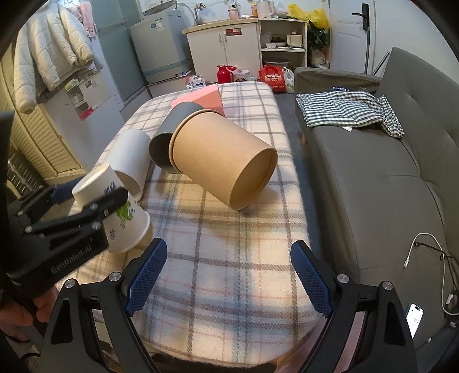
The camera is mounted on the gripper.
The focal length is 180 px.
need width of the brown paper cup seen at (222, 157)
7.0 centimeters

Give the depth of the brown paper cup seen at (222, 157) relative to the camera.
15.0 centimeters

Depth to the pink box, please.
28.5 centimeters

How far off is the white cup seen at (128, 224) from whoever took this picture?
15.9 centimeters

